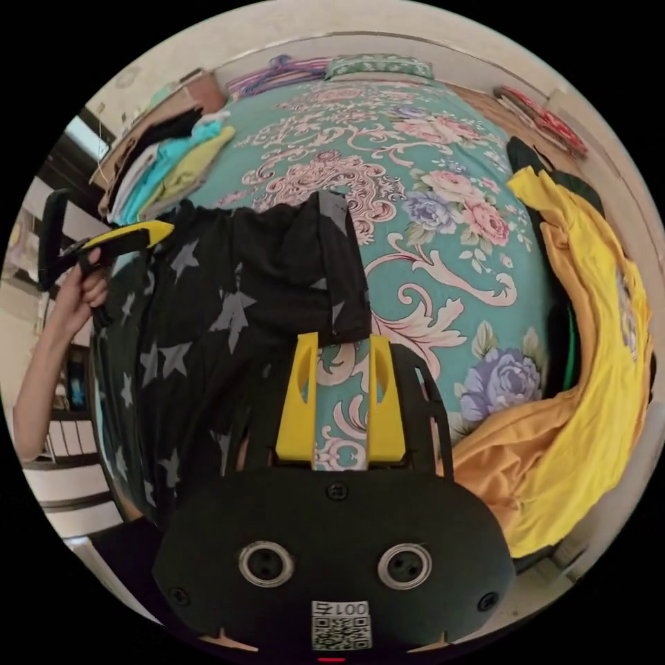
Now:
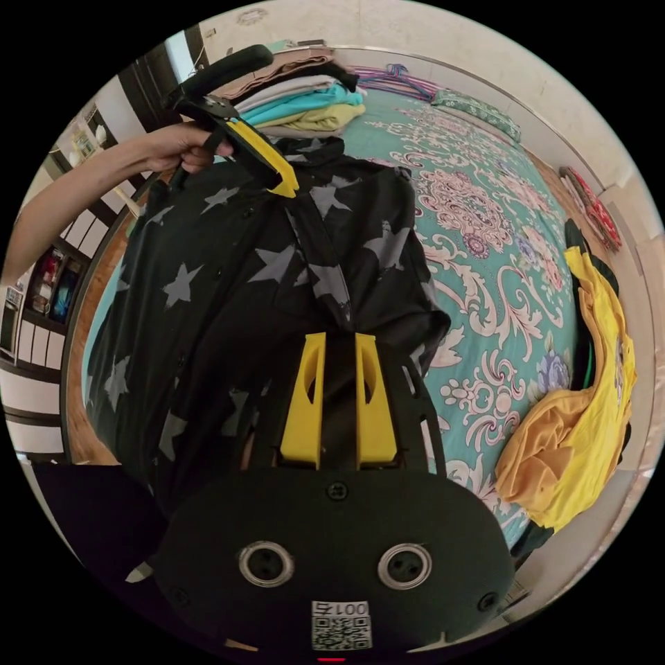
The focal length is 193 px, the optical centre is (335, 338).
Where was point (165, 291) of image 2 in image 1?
[122, 397]
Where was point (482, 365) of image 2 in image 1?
[337, 420]
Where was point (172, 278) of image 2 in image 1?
[122, 386]
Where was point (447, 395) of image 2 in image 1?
hidden
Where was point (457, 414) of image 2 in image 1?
hidden
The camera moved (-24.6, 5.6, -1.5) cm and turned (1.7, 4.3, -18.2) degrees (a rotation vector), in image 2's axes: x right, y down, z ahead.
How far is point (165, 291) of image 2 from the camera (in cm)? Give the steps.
Same point in image 1: (122, 397)
Lens distortion: too large to triangulate
Estimated depth: about 23.6 cm
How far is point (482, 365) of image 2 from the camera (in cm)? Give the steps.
Same point in image 1: (337, 420)
Lens distortion: too large to triangulate
Estimated depth: about 22.0 cm
